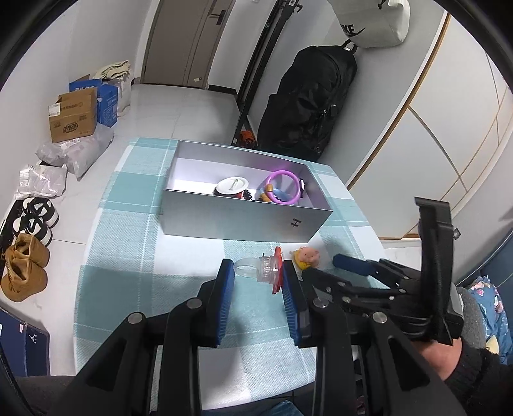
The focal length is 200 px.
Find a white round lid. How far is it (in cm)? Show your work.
Pixel: (232, 185)
Edge pixels: (216, 185), (248, 185)
Span in pixels = 248 - 216 = 32 px
Physical span: about 4.3 cm
Depth = focal length * physical span / span in pixels = 200 * 4.3 / 32 = 26.9 cm
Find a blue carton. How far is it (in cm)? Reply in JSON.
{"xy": [102, 110], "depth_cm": 75.4}
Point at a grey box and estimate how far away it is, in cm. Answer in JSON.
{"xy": [191, 211], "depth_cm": 17.6}
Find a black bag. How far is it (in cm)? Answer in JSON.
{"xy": [300, 116], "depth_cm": 48.9}
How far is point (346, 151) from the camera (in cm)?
50.8
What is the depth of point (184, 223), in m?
0.19
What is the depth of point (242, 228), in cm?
20.7
